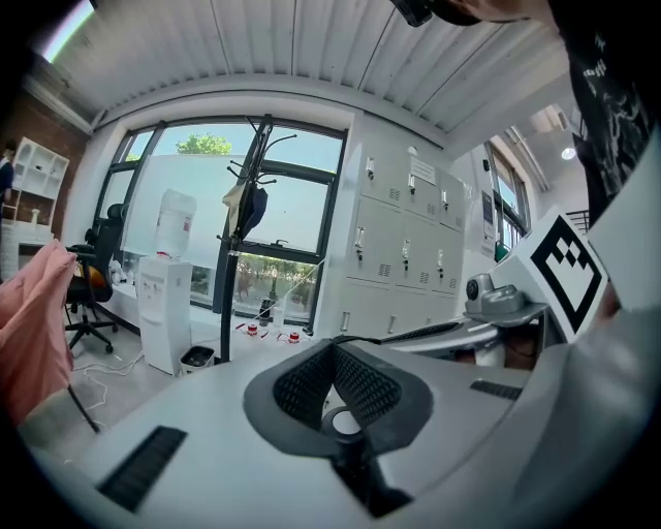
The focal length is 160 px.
Query: Could you tell me how far apart the surface at column 461, row 259 and the surface at column 320, row 318 really are? Tell me briefly.
Result: That's roughly 109.3 centimetres.
Query: how far apart the surface at column 409, row 148 and the surface at column 366, row 390
Tell me briefly.
Result: I'd say 126.0 centimetres.
Query: Could you estimate how far the surface at column 461, row 259 is from the camera? Tell me briefly.
Result: 91.2 centimetres, roughly.
Query: Need to know if the surface at column 320, row 318 is further from the camera than the surface at column 397, row 260. Reply YES or NO.
Result: YES.
Query: Could you estimate how far the surface at column 377, row 162 is from the camera? Tell me briefly.
Result: I'd estimate 79.3 centimetres.
Query: If I'm looking through this camera, how far away is the surface at column 425, row 254? Tell me briefly.
Result: Roughly 84.6 centimetres from the viewpoint.
